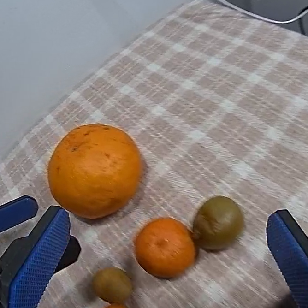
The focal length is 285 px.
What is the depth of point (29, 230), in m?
0.22
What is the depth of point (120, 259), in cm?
18.8
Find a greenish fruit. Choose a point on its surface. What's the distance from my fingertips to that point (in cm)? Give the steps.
Where the fingertips would meet: pixel (168, 214), depth ≈ 12.9 cm
Greenish fruit: pixel (218, 223), depth ≈ 16.1 cm
Ahead = object depth - fingertip depth = 16.1 - 12.9 = 3.2 cm
Right of the fingertips ≈ 3.0 cm
Down from the fingertips ≈ 1.5 cm
Distance = √(ahead² + right² + down²) = √(3.2² + 3.0² + 1.5²) = 4.6 cm
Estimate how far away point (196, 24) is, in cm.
31.9
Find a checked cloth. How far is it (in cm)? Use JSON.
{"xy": [280, 121], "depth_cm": 21.5}
